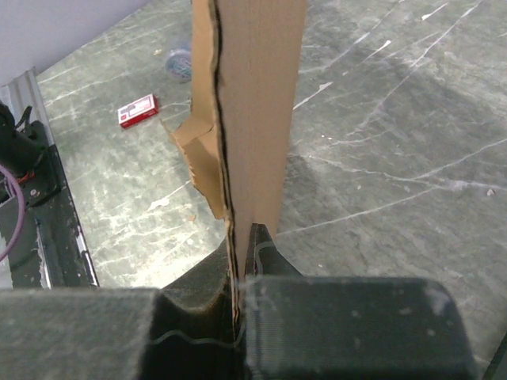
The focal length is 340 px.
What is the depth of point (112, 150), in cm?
57.1
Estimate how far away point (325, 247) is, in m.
0.396
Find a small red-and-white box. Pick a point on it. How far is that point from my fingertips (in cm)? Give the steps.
Where the fingertips would meet: at (251, 231), depth: about 14.9 cm
Small red-and-white box: at (140, 110), depth: about 57.9 cm
Ahead = object depth - fingertip depth = 57.9 - 14.9 = 43.0 cm
Right of the fingertips: about -20.4 cm
Down from the fingertips: about -15.1 cm
Distance = sqrt(ahead^2 + right^2 + down^2) = sqrt(43.0^2 + (-20.4)^2 + (-15.1)^2) = 49.9 cm
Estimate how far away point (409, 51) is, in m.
0.500
